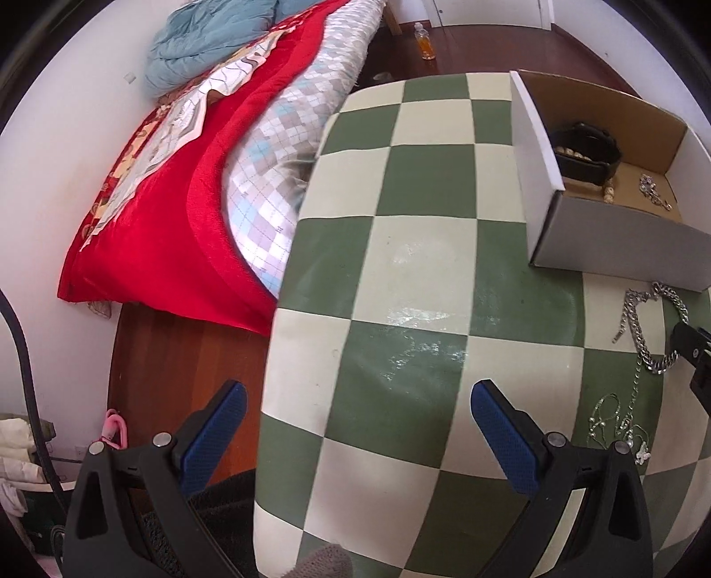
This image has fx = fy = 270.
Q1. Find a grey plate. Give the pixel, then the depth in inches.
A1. This image doesn't seem to have a grey plate in it.

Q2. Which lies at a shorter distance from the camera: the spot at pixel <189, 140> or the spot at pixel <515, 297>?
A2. Pretty sure it's the spot at pixel <515, 297>.

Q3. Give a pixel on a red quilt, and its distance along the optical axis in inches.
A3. <177, 187>, 10 in

